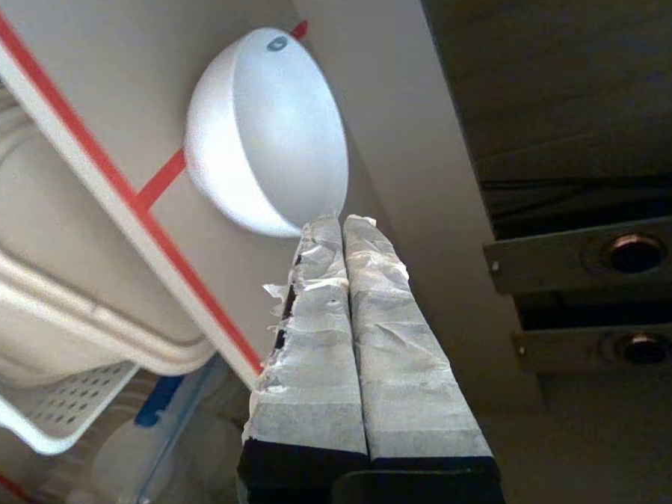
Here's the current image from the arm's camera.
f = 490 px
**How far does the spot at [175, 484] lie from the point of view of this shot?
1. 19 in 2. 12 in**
1.

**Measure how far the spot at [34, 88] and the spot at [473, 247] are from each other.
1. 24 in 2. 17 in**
2.

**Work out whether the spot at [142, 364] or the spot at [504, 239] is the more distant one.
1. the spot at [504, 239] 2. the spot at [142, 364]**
1.

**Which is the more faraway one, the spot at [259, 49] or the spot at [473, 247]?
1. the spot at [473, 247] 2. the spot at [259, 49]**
1.

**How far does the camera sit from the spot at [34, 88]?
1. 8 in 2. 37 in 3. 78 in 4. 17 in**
1.

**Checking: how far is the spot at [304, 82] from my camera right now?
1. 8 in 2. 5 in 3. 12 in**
3.

